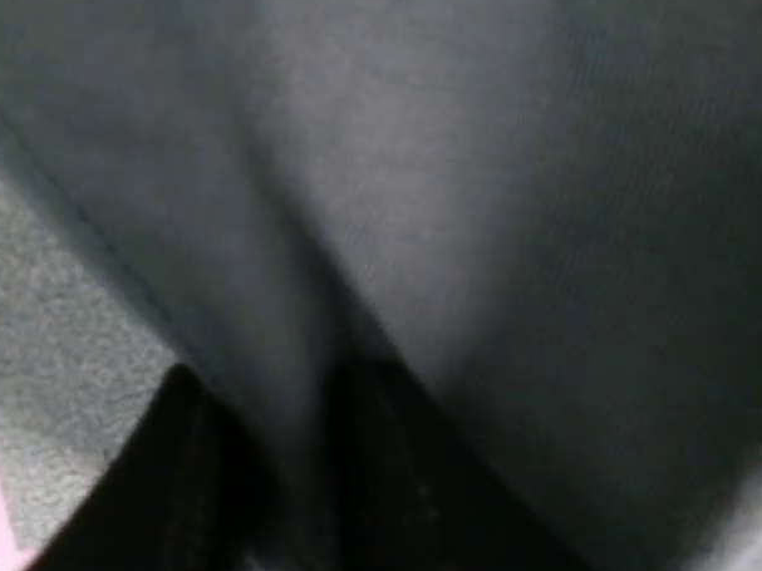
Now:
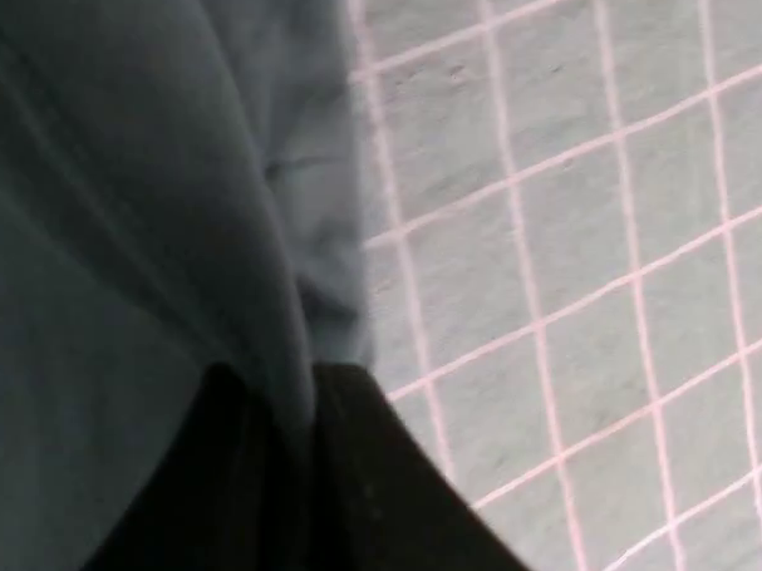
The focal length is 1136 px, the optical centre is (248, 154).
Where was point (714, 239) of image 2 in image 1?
out of view
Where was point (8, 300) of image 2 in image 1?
out of view
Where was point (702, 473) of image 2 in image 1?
out of view
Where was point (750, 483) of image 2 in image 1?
out of view
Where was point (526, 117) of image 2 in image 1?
out of view
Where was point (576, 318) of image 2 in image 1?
out of view
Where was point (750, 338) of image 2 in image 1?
out of view
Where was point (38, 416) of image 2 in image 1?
out of view
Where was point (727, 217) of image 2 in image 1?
out of view
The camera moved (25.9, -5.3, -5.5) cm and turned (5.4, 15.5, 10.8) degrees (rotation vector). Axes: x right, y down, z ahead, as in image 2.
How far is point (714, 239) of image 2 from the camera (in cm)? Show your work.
Same point in image 1: out of view, so can't triangulate
Depth by eye ≈ 38.5 cm
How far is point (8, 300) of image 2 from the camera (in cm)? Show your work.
Same point in image 1: out of view, so can't triangulate
Depth by eye ≈ 26.1 cm
